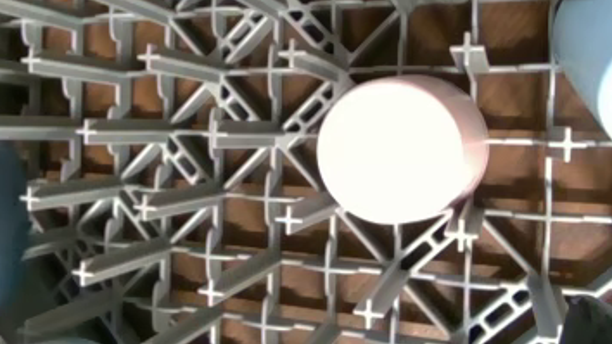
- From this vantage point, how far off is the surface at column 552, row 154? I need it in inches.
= 11.1
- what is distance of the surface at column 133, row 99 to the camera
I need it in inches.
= 14.9
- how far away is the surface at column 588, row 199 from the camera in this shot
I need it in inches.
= 11.6
